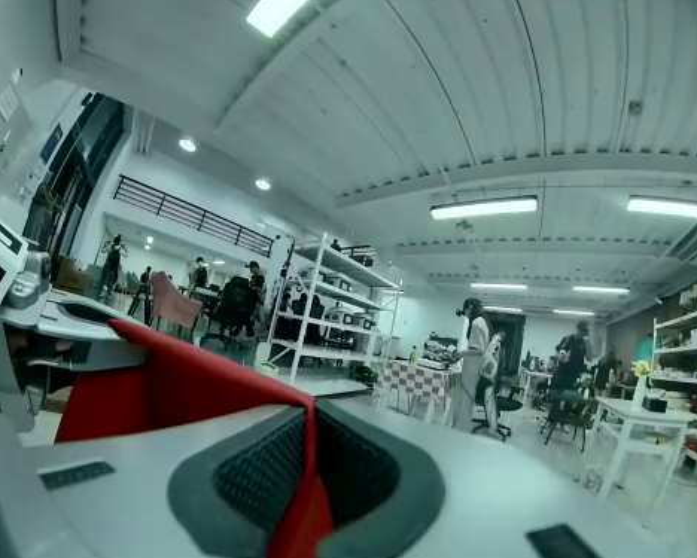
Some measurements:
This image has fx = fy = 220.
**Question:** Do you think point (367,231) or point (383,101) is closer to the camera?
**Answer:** Point (383,101)

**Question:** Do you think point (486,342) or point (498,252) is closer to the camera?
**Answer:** Point (486,342)

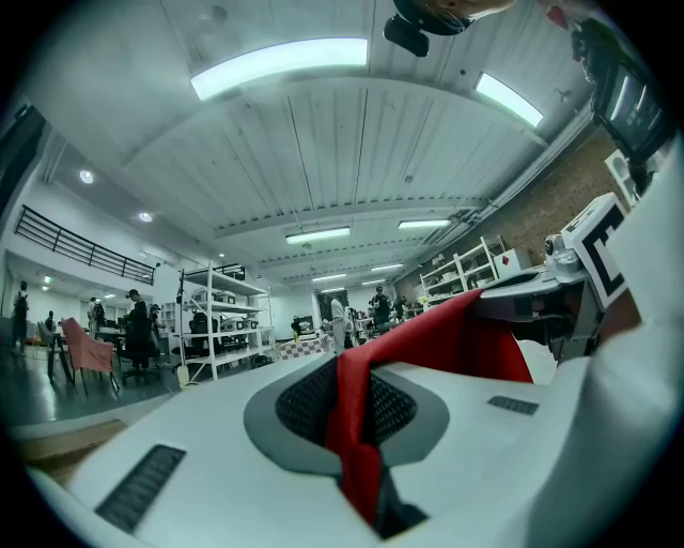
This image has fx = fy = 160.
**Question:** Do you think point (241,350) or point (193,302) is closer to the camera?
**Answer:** Point (193,302)

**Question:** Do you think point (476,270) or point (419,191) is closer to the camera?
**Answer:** Point (419,191)

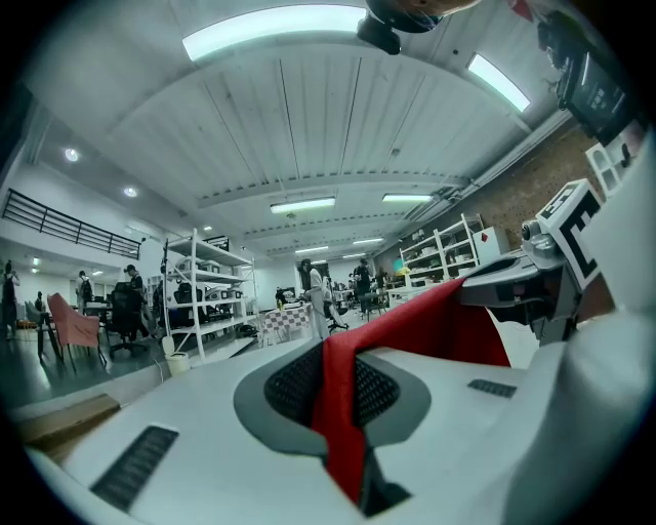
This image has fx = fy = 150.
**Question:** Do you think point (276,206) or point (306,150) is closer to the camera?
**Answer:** Point (306,150)

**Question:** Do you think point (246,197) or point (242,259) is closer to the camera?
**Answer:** Point (246,197)

